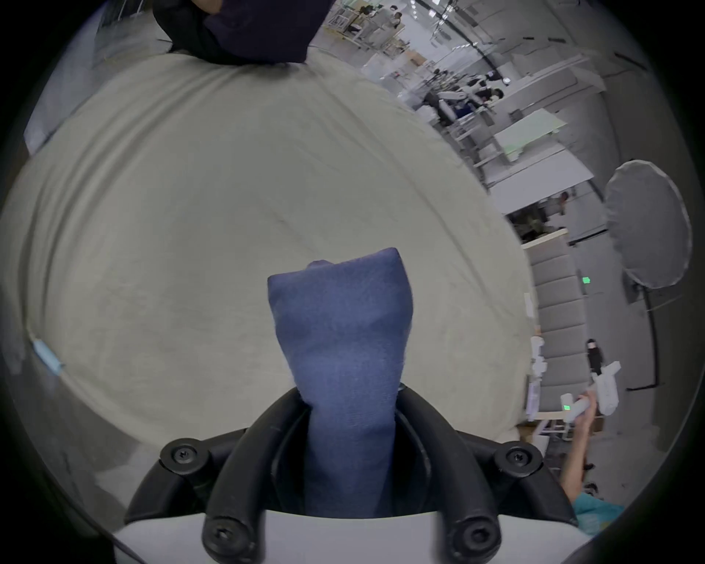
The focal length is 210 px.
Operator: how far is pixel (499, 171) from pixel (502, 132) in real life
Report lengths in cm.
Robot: 107.5 centimeters
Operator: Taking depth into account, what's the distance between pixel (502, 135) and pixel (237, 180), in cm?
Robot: 485.2 centimeters
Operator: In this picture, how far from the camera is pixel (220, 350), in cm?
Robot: 16.2 centimeters
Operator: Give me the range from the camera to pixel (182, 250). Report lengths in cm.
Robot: 16.2 centimeters
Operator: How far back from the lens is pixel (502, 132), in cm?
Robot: 275.2 centimeters
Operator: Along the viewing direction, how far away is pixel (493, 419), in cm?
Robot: 42.8 centimeters
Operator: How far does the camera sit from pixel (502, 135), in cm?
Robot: 272.6 centimeters
